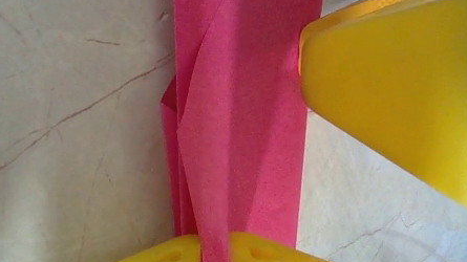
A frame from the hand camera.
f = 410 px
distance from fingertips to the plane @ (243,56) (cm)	5
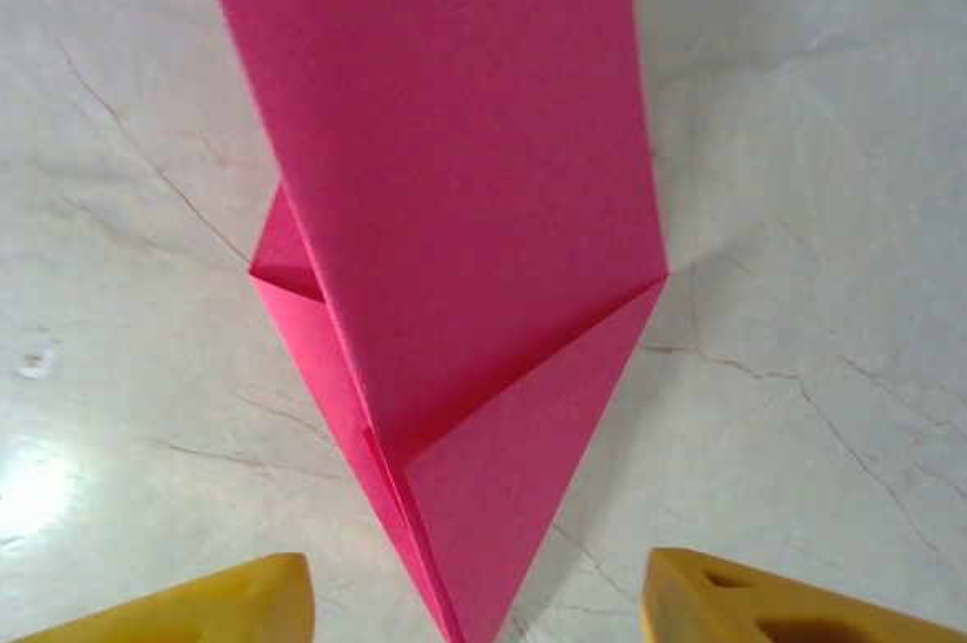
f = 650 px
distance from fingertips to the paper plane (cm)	6
